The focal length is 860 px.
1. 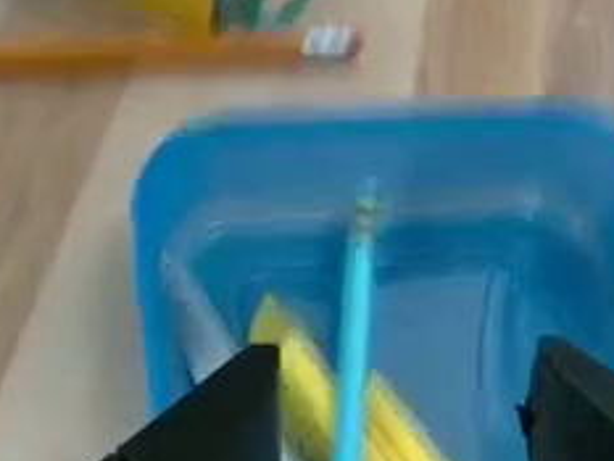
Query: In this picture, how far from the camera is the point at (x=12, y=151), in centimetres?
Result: 24.6 cm
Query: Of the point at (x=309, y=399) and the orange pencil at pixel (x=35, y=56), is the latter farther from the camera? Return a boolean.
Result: true
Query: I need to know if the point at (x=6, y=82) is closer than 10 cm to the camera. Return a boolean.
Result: false
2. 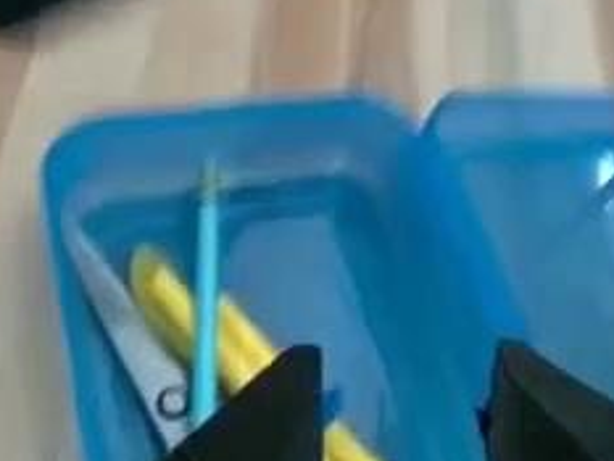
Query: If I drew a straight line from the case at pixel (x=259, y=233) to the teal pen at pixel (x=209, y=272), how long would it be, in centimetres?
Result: 4.0 cm
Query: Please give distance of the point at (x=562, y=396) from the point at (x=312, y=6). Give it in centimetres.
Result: 35.1 cm
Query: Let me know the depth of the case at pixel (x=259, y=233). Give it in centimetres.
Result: 33.3 cm
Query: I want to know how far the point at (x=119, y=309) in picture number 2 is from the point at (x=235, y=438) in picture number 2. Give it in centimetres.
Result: 22.3 cm
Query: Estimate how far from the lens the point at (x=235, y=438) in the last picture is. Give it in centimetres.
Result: 7.6 cm
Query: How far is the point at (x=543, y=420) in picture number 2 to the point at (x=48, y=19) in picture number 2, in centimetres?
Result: 11.9 cm
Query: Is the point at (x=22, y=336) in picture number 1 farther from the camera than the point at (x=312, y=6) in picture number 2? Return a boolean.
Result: false
